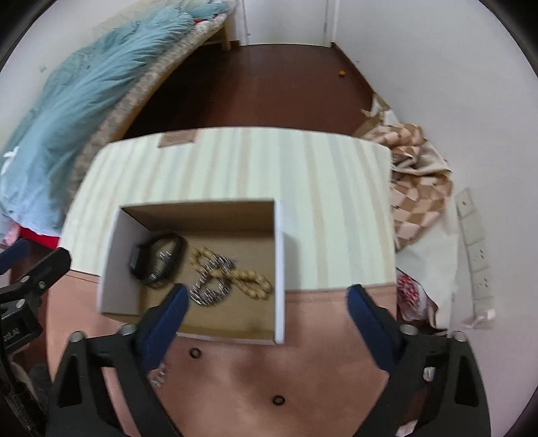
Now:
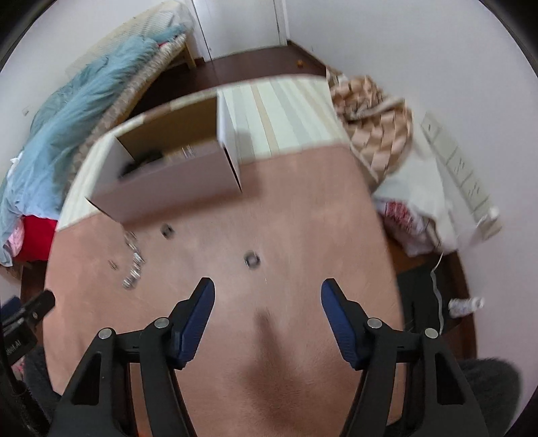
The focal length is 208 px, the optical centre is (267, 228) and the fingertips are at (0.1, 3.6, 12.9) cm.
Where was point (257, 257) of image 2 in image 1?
[283, 398]
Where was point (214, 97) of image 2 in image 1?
[271, 200]
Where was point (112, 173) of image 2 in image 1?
[121, 262]
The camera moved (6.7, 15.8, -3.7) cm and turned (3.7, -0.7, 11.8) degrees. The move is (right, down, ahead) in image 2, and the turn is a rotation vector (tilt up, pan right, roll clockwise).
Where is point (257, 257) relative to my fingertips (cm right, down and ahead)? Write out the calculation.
In image 1: (283, 398)
Lens distortion: too large to triangulate
Estimated depth ≈ 19.3 cm
Right of the camera = (x − centre x) × depth / focal length = (257 − 267) × 19.3 / 208 = -0.9 cm
Down from the camera = (y − centre y) × depth / focal length = (257 − 228) × 19.3 / 208 = 2.7 cm
From the fingertips = (right, down, depth) − fingertips = (-0.9, 2.7, 19.3) − (0.1, 3.6, 12.9) = (-1.0, -0.9, 6.4) cm
If I closed now, would that point be between the fingertips? no
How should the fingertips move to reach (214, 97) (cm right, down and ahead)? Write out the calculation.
In image 1: (271, 200)
Lens distortion: too large to triangulate
Estimated depth ≈ 22.3 cm
Right of the camera ≈ -6.9 cm
Down from the camera ≈ -16.9 cm
From the fingertips = (right, down, depth) − fingertips = (-6.9, -16.9, 22.3) − (0.1, 3.6, 12.9) = (-7.0, -20.5, 9.4) cm
If I closed now, would that point be between the fingertips? no
